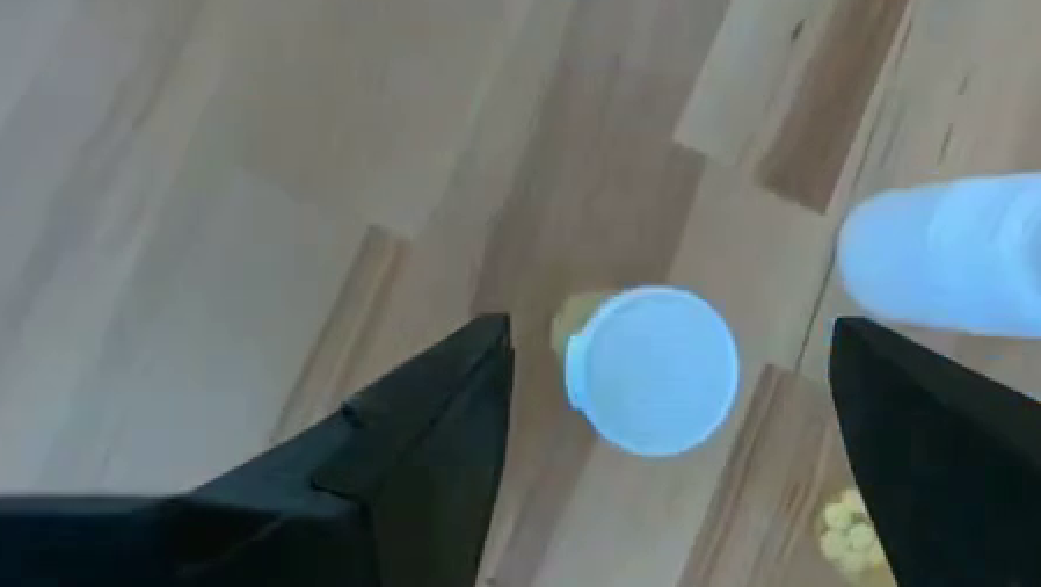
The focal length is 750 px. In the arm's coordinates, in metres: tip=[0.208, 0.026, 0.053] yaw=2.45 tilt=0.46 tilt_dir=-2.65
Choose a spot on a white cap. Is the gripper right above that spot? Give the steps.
White cap: at (652, 351)
Spot straight below the gripper: (680, 350)
Offset right in the picture: about -0.004 m
Offset up in the picture: about 0.000 m
Picture right, in the arm's axes = (cos(yaw), sin(yaw)) = (cos(2.45), sin(2.45)) = (-0.770, 0.638)
Picture up, in the arm's axes = (-sin(yaw), cos(yaw)) = (-0.638, -0.770)
Move = offset right * picture right + offset up * picture up = -0.004 * (-0.770, 0.638) + 0.000 * (-0.638, -0.770) = (0.003, -0.003) m
Goal = tip + move = (0.208, 0.026) + (0.003, -0.003) = (0.211, 0.023) m
Distance to move = sqrt(0.003^2 + (-0.003)^2) = 0.004 m
Lined up (within 0.02 m)? 0.004 < 0.02, so yes
